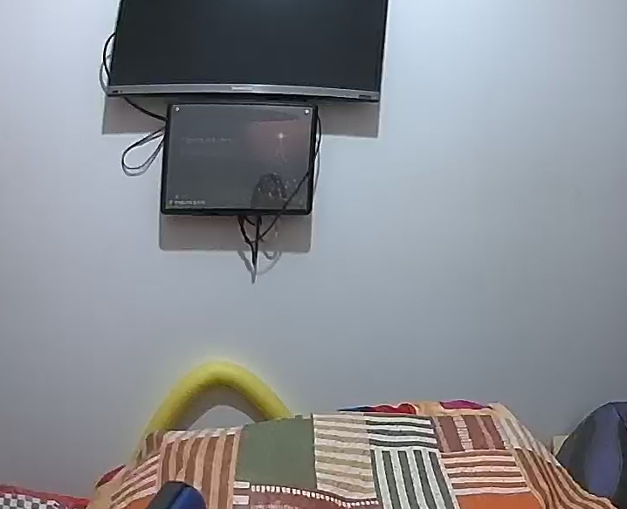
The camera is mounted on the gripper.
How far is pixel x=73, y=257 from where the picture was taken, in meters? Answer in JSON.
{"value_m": 1.378}
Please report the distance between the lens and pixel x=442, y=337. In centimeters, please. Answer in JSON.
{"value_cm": 152.6}
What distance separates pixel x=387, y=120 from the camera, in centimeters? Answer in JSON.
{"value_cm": 145.6}
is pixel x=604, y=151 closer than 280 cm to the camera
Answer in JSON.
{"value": true}
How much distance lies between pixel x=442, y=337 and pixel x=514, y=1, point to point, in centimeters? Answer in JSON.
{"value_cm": 107.7}
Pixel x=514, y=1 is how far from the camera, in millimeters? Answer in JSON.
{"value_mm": 1464}
